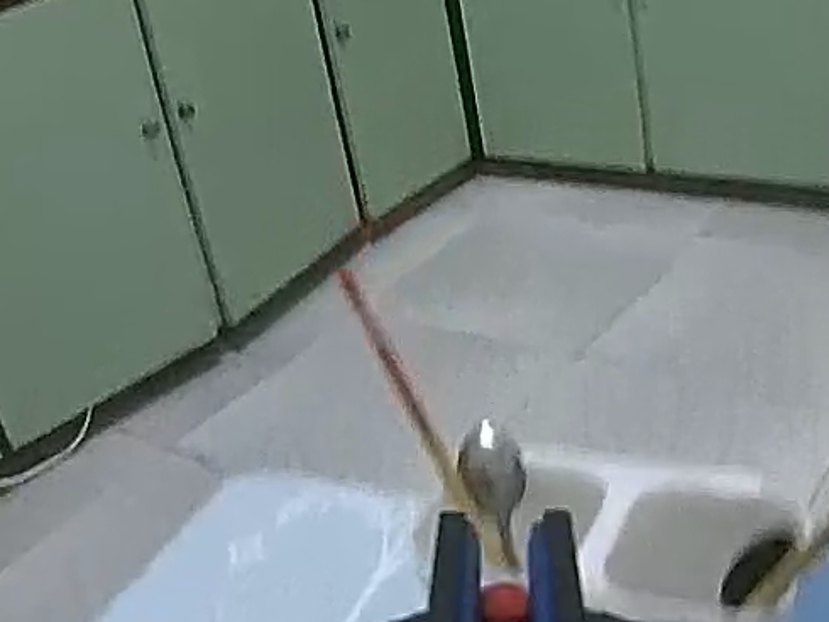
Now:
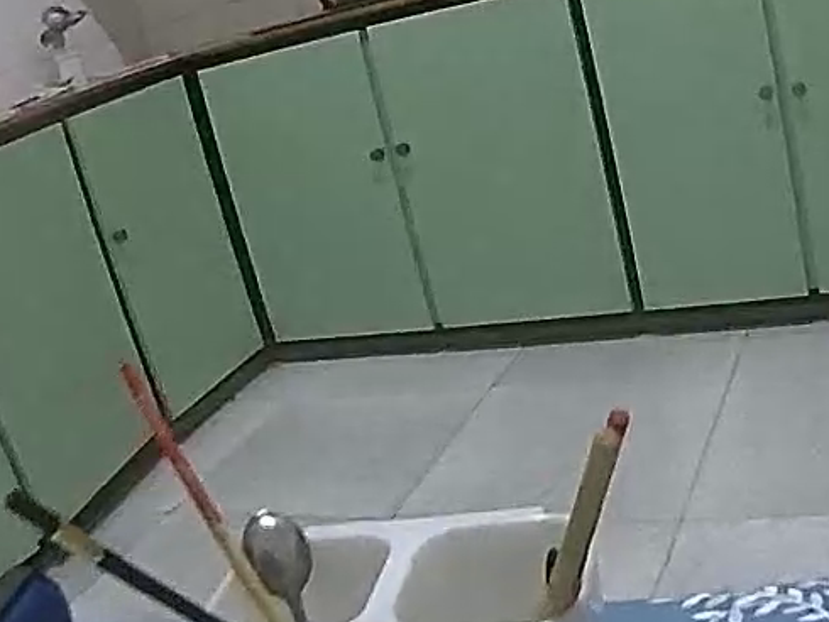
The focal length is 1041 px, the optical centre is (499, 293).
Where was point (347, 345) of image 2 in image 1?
[557, 171]
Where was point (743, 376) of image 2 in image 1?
out of view
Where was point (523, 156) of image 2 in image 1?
[762, 14]
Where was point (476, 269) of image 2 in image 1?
[696, 118]
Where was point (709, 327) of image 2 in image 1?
out of view
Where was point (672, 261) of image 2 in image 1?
out of view
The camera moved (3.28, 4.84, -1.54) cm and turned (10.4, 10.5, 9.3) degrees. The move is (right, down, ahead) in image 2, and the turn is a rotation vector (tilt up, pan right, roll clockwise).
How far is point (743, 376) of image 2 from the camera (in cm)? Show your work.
Match in image 1: out of view, so can't triangulate
Depth ≈ 188.3 cm
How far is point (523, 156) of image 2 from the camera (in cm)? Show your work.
Match in image 1: (762, 14)
Lens distortion: too large to triangulate
Depth ≈ 211.3 cm
